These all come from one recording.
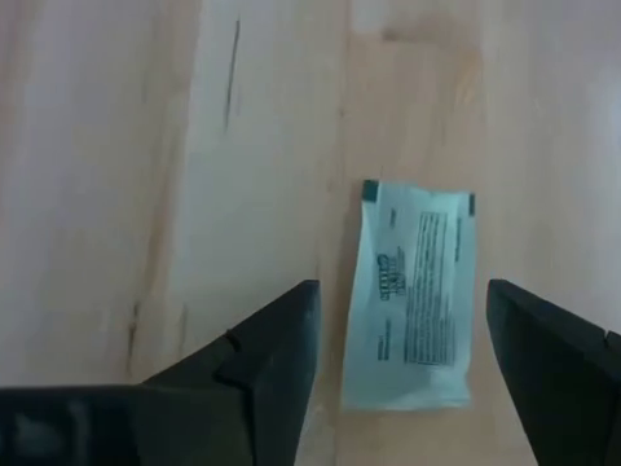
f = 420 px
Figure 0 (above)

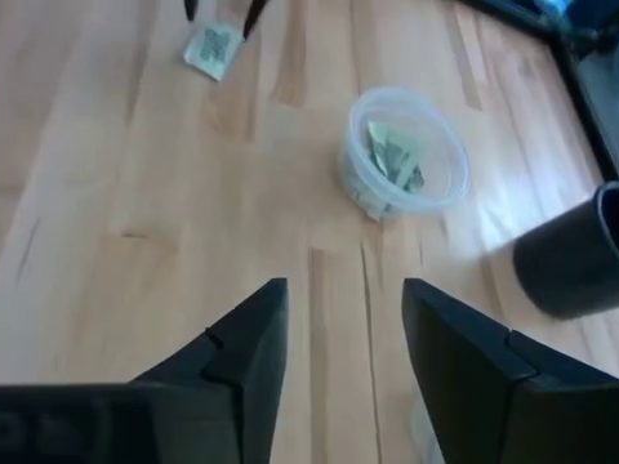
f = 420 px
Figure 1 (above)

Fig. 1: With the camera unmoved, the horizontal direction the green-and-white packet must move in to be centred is right.
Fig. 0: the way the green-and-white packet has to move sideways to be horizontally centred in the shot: left.
